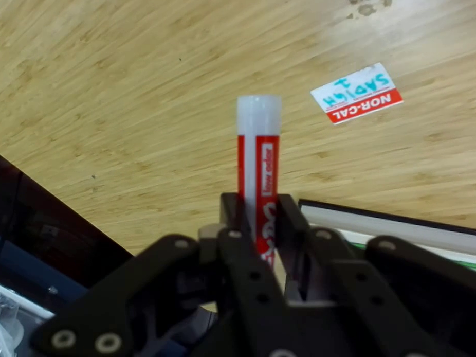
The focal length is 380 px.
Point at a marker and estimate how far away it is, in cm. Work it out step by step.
Location: (258, 106)
Edges: (238, 180), (276, 180)
Size in the image = 276 − 238 = 38 px
Physical size ≈ 1.6 cm
Depth = focal length × physical size ÷ size in the image = 380 × 1.6 ÷ 38 = 16.0 cm
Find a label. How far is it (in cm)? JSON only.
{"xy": [363, 92], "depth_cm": 26.9}
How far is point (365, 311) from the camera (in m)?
0.084
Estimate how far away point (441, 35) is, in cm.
22.2
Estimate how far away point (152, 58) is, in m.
0.303
